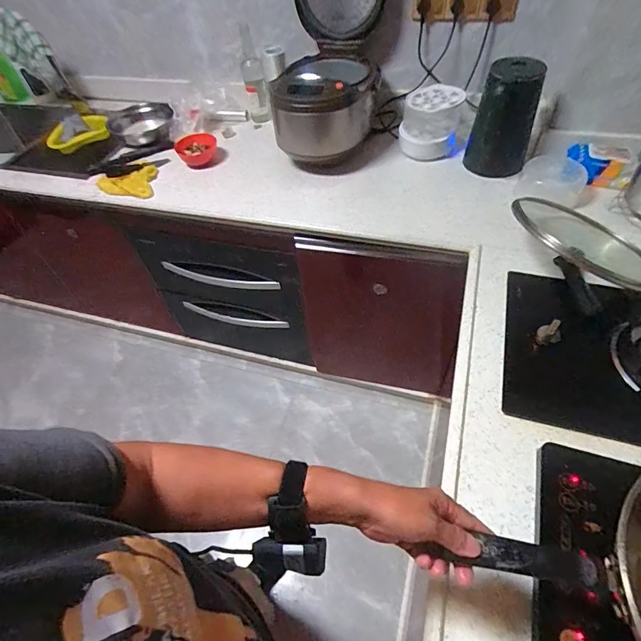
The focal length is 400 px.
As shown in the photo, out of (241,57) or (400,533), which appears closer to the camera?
(400,533)

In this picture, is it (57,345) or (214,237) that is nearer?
(214,237)

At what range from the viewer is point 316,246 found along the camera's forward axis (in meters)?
1.013

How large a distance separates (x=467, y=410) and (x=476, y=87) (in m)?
0.942

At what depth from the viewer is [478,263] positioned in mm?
852

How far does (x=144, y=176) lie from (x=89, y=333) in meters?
0.958

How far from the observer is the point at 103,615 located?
0.711 feet

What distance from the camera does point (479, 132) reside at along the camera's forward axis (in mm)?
1001

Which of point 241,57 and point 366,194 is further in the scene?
point 241,57

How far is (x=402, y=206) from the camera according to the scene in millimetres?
980

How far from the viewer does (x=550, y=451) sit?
55.5 cm

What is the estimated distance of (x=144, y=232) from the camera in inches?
47.48

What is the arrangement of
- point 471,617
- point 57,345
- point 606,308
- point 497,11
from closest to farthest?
point 471,617 → point 606,308 → point 497,11 → point 57,345

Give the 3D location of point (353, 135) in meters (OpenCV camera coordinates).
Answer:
(0.090, -0.508, 1.093)

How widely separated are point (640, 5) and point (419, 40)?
463 mm

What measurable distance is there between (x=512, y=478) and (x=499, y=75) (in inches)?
32.71

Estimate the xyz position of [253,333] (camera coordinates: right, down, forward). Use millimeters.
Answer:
(-264, 52, 1576)

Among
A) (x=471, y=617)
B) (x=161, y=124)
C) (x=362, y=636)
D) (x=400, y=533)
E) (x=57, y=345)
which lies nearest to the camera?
(x=400, y=533)

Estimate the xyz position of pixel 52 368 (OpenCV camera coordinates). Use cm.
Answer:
(-118.4, 21.4, 176.1)

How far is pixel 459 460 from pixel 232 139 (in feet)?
3.628

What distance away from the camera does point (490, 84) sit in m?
0.904

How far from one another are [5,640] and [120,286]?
5.426ft

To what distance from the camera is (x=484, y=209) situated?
94.9 centimetres
